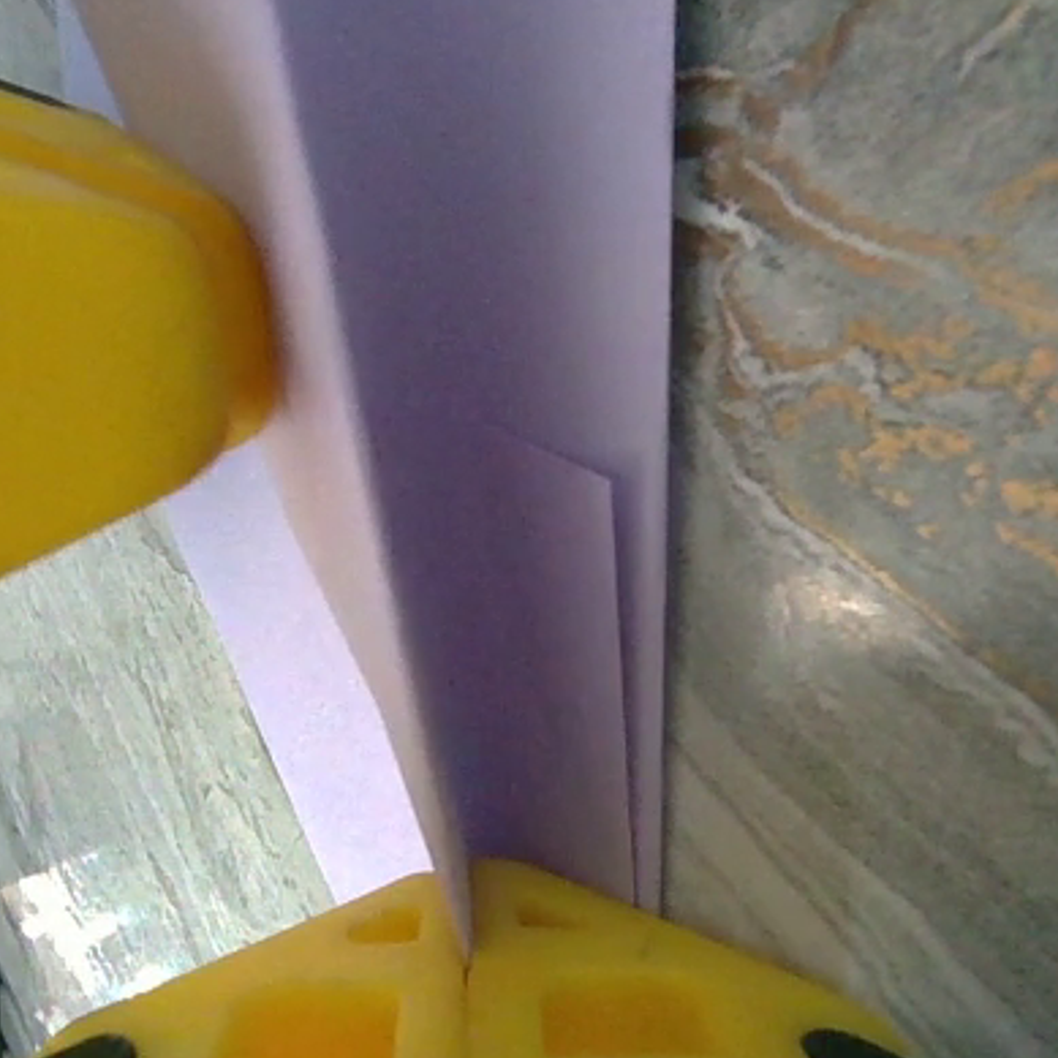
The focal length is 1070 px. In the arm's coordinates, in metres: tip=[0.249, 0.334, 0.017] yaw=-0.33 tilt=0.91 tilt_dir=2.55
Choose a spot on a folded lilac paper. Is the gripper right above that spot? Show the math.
Folded lilac paper: at (482, 246)
Where the gripper would land: (508, 901)
Gap right in the image ≈ 0.008 m, ignoring height (the point only appears left of the landing spot because of the viewpoint)
Gap up in the image ≈ 0.057 m
Image right, in the arm's axes = (cos(yaw), sin(yaw)) = (cos(-0.33), sin(-0.33)) = (0.946, -0.324)
Image up, in the arm's axes = (-sin(yaw), cos(yaw)) = (0.324, 0.946)
Move = gap right · image right + gap up · image up = 0.008 · (0.946, -0.324) + 0.057 · (0.324, 0.946) = (0.026, 0.051) m
Goal = tip + move = (0.249, 0.334) + (0.026, 0.051) = (0.275, 0.385) m
Distance to move = √(0.026² + 0.051²) = 0.057 m
Lined up (within 0.02 m)? 0.057 ≥ 0.02, so no
